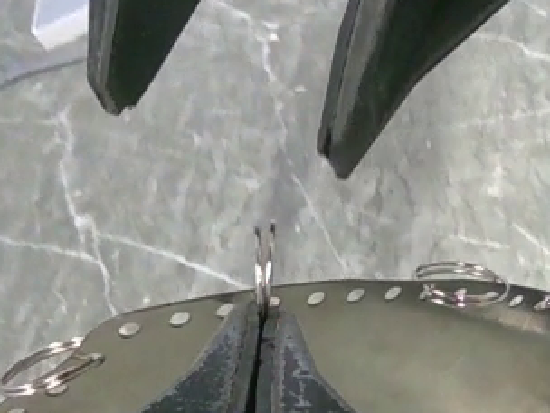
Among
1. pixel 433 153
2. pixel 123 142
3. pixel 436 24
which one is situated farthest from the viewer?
pixel 123 142

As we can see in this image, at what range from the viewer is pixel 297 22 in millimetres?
626

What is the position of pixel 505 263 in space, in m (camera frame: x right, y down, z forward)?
(0.123, 0.030, 0.410)

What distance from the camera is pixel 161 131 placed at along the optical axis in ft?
1.997

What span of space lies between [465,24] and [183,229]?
0.378m

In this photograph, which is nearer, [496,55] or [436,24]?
[436,24]

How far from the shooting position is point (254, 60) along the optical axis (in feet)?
2.022

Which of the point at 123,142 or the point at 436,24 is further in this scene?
the point at 123,142

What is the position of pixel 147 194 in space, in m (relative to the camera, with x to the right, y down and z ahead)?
(-0.092, -0.008, 0.570)

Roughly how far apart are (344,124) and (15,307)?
0.459m

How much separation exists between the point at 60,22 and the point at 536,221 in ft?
1.683

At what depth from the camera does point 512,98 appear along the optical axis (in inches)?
18.89

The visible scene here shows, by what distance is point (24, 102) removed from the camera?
72.2 cm

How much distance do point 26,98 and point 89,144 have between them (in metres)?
0.125

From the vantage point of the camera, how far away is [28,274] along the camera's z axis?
22.41 inches

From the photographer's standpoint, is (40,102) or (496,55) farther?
(40,102)

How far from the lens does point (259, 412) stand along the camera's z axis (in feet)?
0.307

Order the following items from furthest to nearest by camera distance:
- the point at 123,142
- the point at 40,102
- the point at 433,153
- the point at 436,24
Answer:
the point at 40,102 > the point at 123,142 > the point at 433,153 > the point at 436,24

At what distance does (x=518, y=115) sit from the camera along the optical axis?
0.470m

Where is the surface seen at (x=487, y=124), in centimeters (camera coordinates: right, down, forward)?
(13.0, -5.0, 47.6)

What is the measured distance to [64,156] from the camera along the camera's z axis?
2.106ft

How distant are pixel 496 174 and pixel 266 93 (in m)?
0.201

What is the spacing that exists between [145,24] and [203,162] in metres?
0.398
